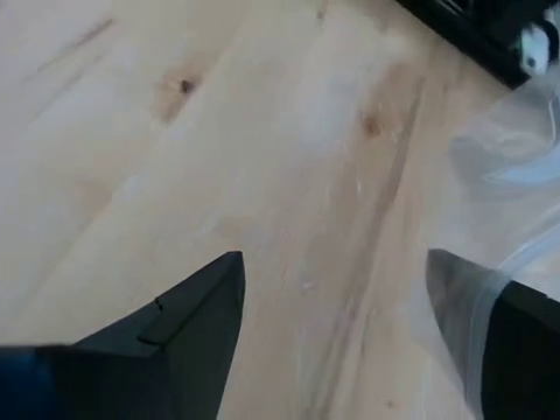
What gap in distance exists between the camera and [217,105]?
191 mm

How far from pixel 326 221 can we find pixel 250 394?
3.41 inches

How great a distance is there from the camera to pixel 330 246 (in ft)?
0.610

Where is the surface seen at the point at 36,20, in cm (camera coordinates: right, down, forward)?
(-10.7, -8.4, 17.0)

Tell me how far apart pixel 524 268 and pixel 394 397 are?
0.136 m

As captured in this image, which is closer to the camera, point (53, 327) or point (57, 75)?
point (53, 327)

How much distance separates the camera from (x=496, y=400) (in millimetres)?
73

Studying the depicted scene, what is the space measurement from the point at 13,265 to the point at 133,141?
65 mm

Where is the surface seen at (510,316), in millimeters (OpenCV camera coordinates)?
(43, 20, 68)

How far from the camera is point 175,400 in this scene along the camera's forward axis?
65 mm

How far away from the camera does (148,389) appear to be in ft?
0.184

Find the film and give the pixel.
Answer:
(544, 175)

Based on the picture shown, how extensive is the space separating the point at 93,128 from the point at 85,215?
39mm

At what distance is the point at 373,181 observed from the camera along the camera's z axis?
0.701ft

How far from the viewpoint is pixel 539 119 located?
0.316 metres

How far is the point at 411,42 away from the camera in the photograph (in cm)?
28.2

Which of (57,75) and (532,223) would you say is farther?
(532,223)

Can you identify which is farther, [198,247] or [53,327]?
[198,247]
